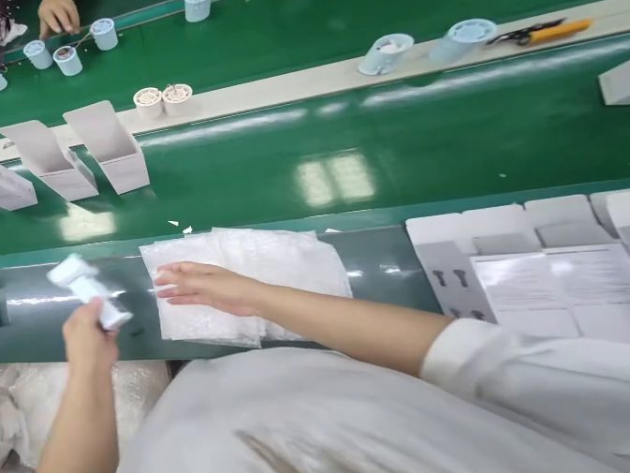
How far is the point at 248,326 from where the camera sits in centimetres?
50.4

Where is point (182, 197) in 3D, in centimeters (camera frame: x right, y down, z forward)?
(-20.5, -9.9, 55.9)

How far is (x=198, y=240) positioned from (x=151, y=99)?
38.7cm

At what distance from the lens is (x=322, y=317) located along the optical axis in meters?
0.362

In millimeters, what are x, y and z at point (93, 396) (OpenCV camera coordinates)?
(-209, 249, 275)

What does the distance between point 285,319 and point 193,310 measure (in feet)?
0.606

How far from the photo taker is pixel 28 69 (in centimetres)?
51.4

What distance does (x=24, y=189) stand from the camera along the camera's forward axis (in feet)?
1.341

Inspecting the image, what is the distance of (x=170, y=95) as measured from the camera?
54.5 cm

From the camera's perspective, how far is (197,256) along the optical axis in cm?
48.8

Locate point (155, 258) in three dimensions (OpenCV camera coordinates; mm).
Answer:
(-224, 50, 473)

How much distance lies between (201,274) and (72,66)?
27.58 inches

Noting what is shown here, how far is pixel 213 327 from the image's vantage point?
479 millimetres

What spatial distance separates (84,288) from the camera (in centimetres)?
33.6

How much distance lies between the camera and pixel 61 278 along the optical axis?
1.055ft

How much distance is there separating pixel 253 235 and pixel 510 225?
382 mm
